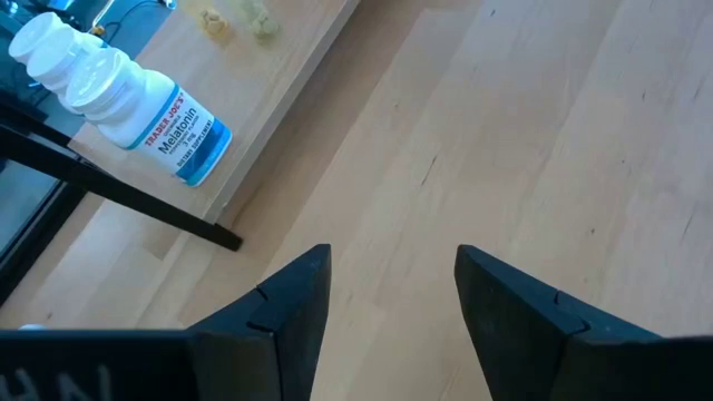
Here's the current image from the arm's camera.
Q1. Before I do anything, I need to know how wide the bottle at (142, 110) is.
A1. 4.8 centimeters.

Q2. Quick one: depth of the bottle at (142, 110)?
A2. 20.0 centimeters.

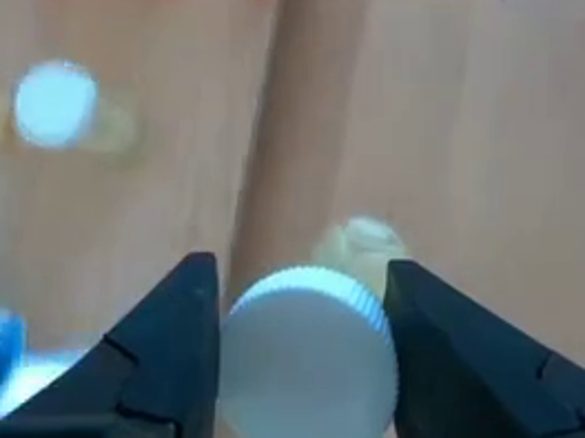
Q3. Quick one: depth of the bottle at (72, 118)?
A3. 25.2 centimeters.

